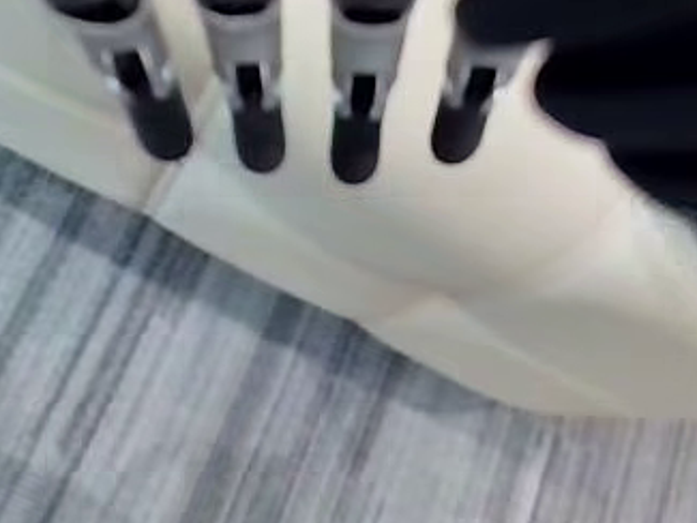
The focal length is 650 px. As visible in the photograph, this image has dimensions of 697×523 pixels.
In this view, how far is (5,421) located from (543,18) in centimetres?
54.1

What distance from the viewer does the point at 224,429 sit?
0.574m

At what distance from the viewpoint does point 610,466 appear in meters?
0.755

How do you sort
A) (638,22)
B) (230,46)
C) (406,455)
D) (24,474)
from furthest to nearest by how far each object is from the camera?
(406,455) → (24,474) → (230,46) → (638,22)

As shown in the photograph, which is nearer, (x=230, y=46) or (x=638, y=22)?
(x=638, y=22)

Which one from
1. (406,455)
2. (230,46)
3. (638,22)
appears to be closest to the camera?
(638,22)

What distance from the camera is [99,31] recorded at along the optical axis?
124 millimetres

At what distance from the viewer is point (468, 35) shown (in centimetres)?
9.1

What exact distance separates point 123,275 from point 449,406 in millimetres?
361

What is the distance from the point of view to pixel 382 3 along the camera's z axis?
4.94 inches

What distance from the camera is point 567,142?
0.254m

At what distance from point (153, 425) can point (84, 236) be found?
17.5 centimetres

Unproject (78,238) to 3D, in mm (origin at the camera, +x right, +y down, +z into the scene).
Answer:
(-234, -18, 558)

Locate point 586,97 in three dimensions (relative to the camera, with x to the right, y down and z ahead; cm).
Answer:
(3.4, -2.3, 9.4)

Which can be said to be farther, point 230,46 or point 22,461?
point 22,461

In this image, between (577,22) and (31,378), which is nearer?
(577,22)

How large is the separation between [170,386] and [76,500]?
119 millimetres

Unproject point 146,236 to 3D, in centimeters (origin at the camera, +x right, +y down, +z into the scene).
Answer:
(-18.2, -2.1, 58.2)

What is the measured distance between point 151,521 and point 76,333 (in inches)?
6.83

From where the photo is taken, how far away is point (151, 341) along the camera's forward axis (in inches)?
22.17

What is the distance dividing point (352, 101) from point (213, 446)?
18.08 inches

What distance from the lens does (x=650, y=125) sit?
0.299 ft

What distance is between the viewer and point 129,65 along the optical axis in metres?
0.139
